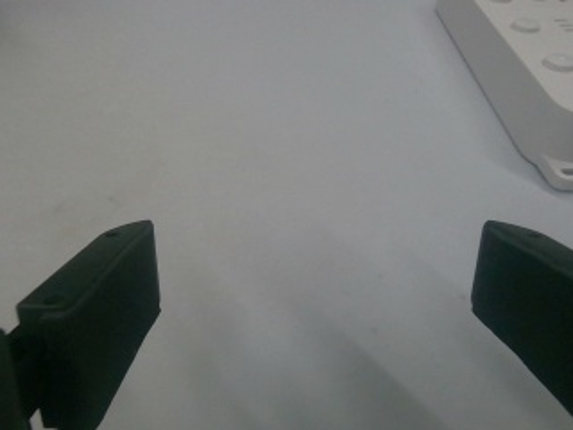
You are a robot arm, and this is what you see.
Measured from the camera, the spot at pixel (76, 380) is 0.060m away.
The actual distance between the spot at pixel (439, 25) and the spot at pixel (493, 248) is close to 0.261m.
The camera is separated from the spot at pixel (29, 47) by 0.273m.
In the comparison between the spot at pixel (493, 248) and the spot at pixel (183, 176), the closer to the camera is the spot at pixel (493, 248).
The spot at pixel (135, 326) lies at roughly 0.080m from the camera.
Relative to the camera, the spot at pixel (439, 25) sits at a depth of 0.293m.
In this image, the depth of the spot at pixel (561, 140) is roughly 0.173m.
